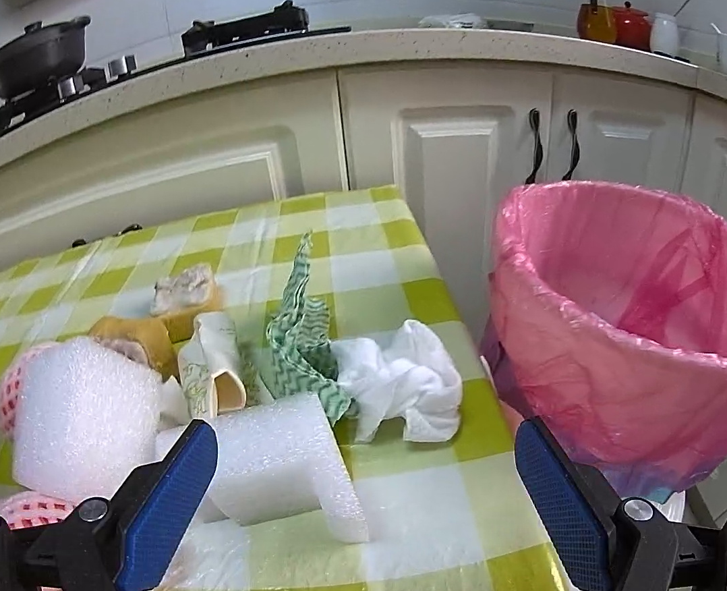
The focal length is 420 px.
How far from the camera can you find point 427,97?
490 millimetres

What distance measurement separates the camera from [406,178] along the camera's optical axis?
0.554m

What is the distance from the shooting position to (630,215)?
0.325m

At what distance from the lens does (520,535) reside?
0.168m

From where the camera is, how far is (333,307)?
0.330m

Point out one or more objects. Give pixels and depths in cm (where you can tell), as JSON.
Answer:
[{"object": "green cloth", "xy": [304, 329], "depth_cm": 23.1}, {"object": "white tissue", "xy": [405, 383], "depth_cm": 19.5}, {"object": "pink-lined bin", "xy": [634, 336]}, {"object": "angled white foam block", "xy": [291, 464], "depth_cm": 16.1}, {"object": "paper cup", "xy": [216, 370], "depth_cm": 19.5}]

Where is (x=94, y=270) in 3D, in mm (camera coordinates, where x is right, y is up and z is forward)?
(-331, 34, 435)

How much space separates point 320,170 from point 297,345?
0.372 meters

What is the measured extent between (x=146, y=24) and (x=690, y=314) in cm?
123.2

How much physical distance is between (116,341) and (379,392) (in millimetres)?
179

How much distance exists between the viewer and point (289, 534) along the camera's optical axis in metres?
0.181

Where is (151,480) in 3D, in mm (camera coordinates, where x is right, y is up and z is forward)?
(-48, -41, 78)

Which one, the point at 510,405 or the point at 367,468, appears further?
the point at 510,405

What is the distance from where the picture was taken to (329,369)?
0.217m

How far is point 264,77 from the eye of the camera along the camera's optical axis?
1.462 feet

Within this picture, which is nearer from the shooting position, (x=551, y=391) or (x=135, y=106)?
(x=551, y=391)

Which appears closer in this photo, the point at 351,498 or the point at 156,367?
the point at 351,498

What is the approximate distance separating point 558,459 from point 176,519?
0.092 m
